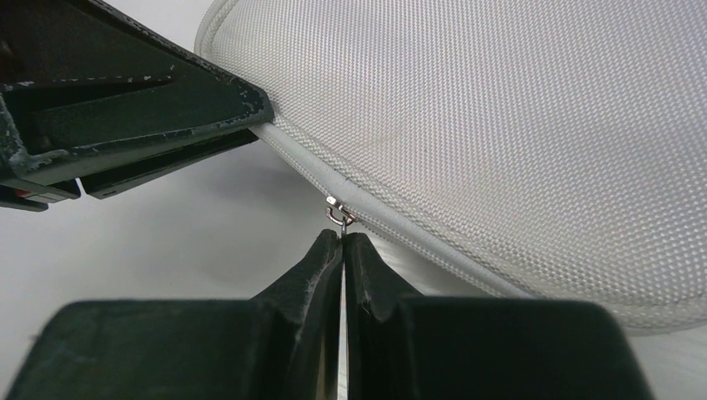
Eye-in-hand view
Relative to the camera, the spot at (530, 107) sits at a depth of 11.6 centimeters.
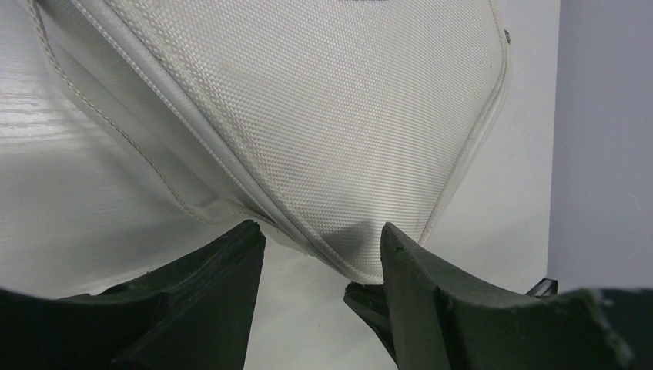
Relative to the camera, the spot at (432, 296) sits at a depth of 6.9 centimeters.
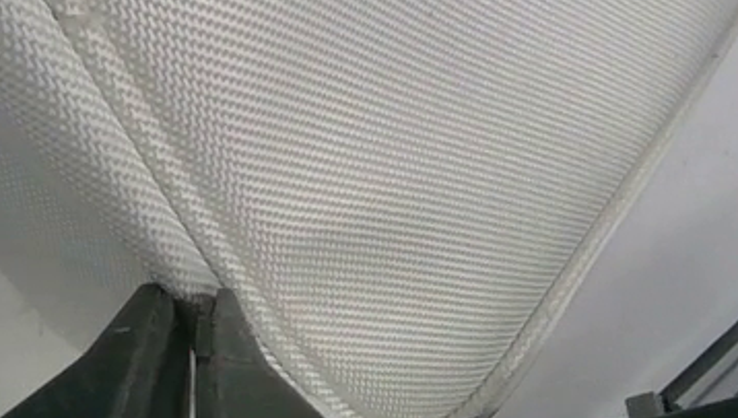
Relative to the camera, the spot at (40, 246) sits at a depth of 15.7 centimeters.
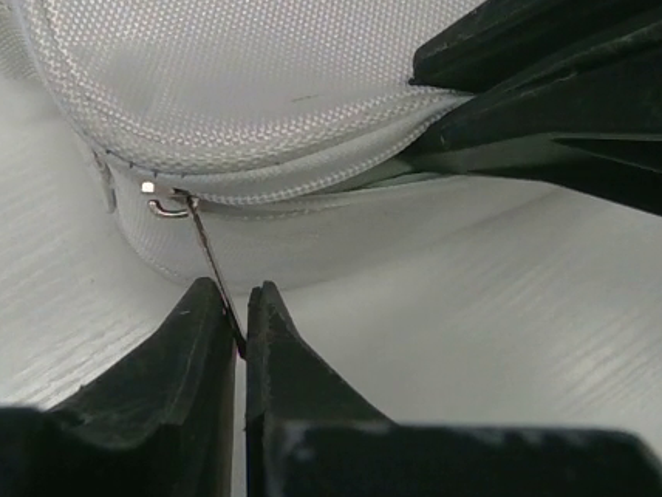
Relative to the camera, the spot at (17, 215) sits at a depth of 20.6 centimeters.
